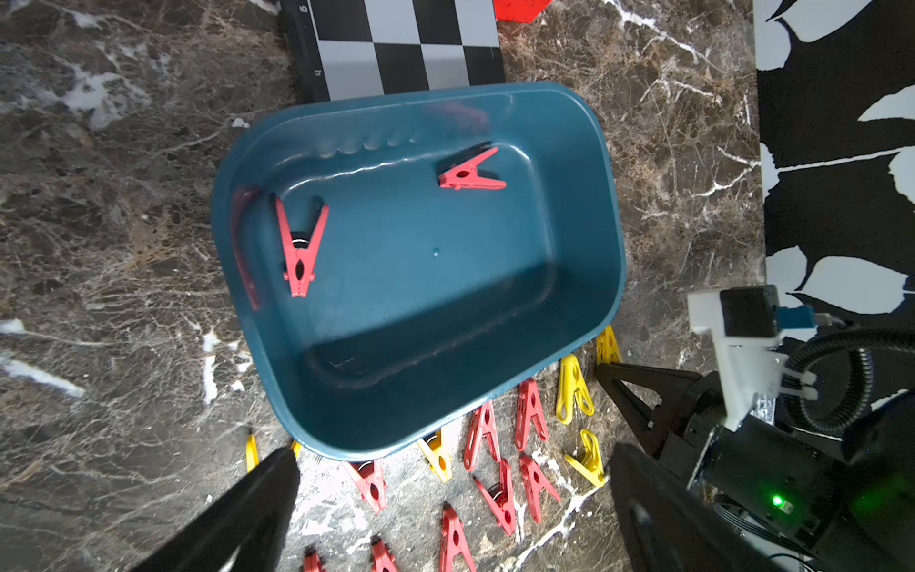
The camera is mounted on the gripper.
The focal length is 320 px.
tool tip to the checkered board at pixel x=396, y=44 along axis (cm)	17.9
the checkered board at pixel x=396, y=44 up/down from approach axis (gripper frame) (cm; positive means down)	-11.9
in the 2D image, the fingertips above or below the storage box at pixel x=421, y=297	below
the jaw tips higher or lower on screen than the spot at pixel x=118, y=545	higher
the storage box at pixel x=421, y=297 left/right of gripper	left
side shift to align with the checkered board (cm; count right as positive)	-3.3
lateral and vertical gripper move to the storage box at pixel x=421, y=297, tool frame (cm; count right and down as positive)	(-2.1, 3.2)
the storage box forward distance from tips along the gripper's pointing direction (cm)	14.5
